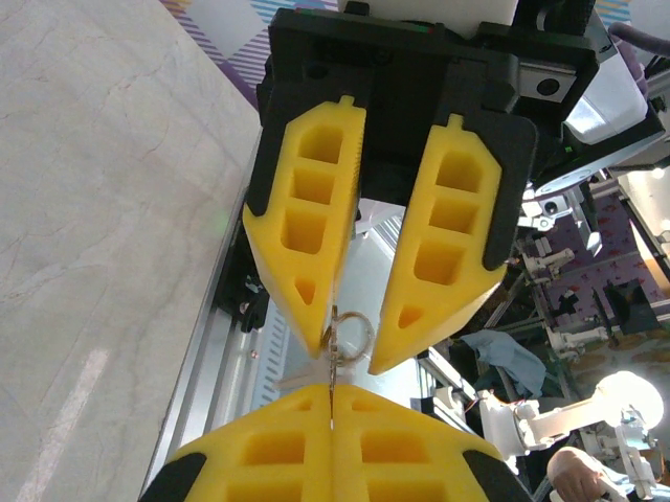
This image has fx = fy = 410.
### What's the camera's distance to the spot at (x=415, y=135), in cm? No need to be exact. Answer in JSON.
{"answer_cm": 14}

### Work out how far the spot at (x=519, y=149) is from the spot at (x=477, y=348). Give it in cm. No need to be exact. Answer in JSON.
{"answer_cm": 211}

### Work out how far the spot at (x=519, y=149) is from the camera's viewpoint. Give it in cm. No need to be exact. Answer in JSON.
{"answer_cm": 10}

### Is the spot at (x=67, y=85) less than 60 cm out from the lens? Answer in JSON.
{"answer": true}

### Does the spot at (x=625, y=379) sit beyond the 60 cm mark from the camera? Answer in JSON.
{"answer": true}

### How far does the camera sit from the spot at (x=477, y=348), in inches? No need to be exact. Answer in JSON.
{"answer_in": 80}

